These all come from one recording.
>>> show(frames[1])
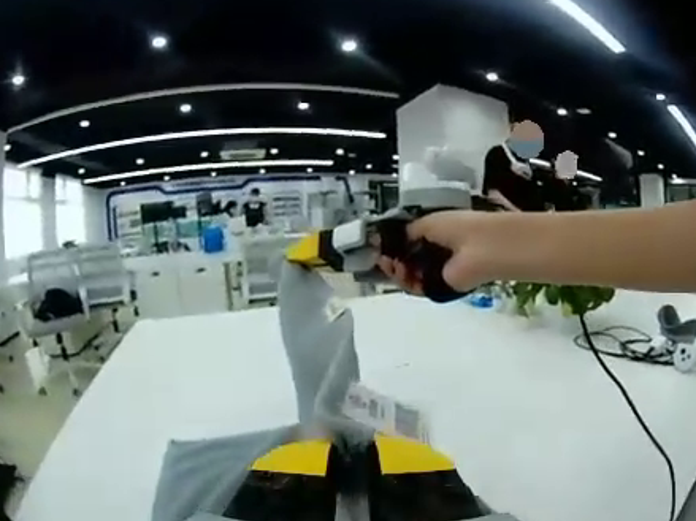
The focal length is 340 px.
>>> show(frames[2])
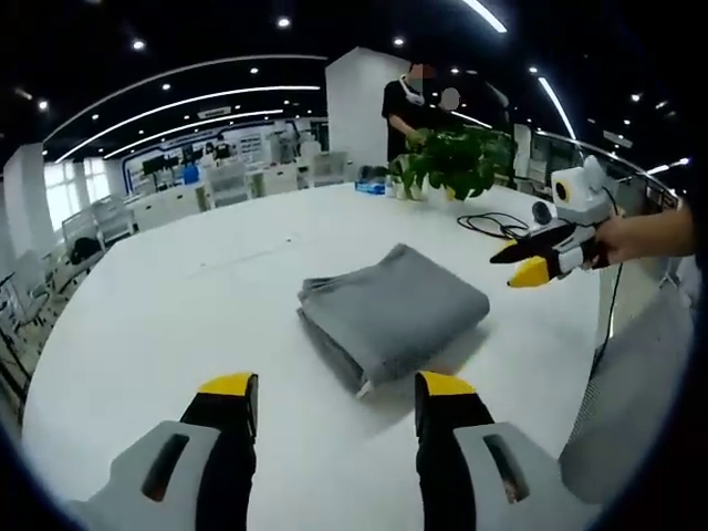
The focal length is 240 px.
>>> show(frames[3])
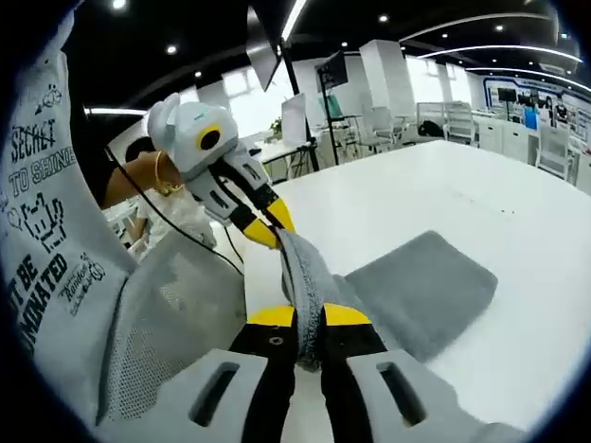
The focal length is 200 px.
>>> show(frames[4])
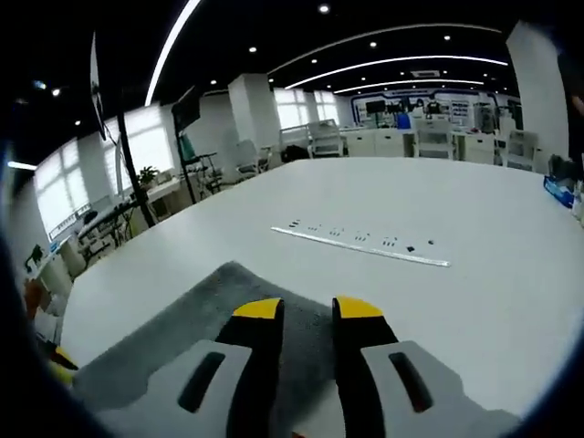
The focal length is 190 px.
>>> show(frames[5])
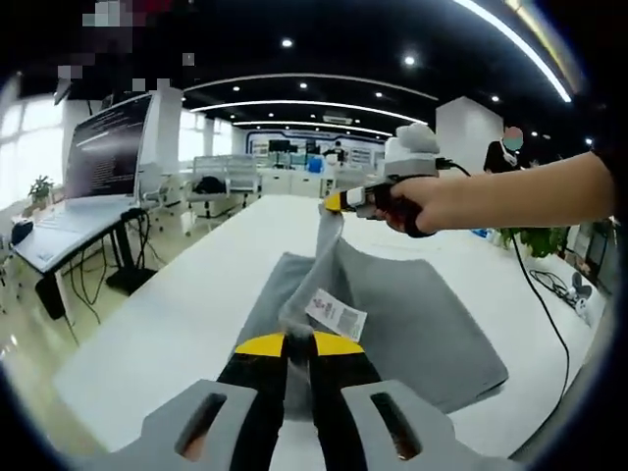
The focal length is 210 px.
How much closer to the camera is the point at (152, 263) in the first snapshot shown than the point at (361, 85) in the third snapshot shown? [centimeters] 154.1 centimetres
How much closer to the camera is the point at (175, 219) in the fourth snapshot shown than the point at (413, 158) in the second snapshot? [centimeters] 12.8 centimetres
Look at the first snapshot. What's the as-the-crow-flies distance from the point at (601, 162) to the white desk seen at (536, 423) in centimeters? 206.1 centimetres
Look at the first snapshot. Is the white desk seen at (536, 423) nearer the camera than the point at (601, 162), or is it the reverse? the white desk seen at (536, 423)
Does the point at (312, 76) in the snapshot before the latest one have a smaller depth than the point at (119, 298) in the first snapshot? no
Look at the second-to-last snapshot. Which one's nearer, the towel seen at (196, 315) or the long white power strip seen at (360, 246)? the towel
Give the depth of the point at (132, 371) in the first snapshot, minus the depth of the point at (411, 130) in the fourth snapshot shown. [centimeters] -156.4 centimetres
